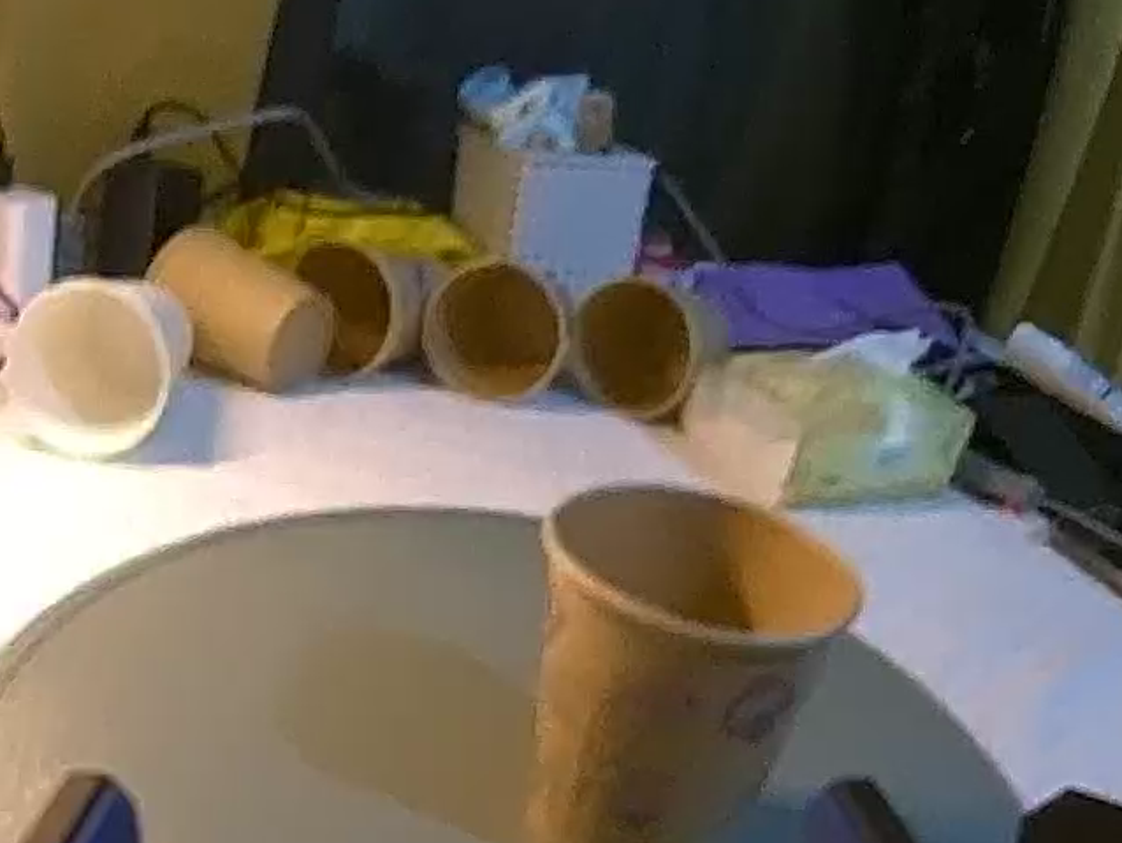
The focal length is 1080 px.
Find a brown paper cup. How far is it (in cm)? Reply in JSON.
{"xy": [716, 639], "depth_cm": 20.9}
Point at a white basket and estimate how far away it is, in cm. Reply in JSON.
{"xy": [551, 210], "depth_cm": 62.4}
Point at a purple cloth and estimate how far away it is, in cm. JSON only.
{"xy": [776, 305], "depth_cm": 68.2}
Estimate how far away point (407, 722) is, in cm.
30.4
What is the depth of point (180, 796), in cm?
25.9
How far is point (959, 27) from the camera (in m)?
1.048
